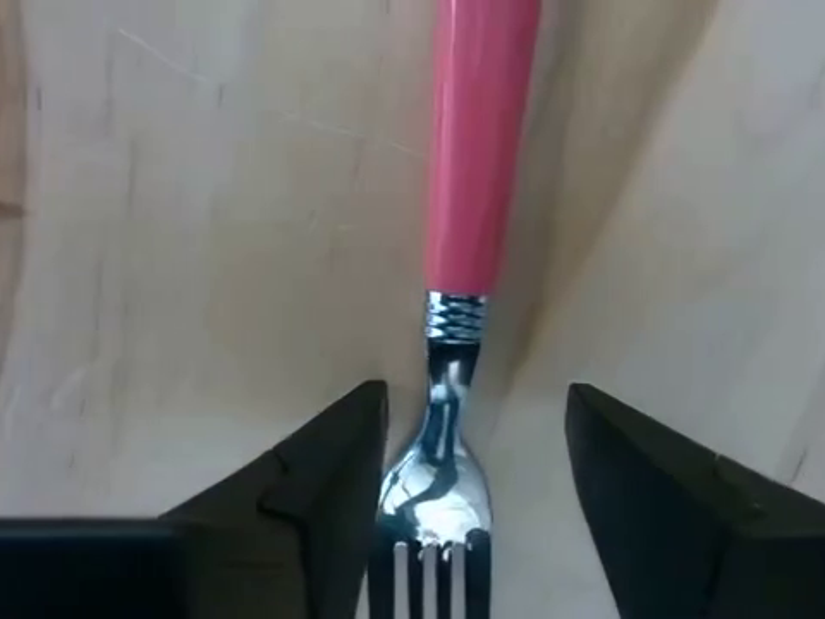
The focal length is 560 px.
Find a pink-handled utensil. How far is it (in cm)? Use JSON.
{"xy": [432, 552], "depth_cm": 10.8}
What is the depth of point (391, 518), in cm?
10.7
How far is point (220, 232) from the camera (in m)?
0.09
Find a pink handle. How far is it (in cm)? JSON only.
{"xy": [485, 26], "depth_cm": 8.2}
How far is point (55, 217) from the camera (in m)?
0.09
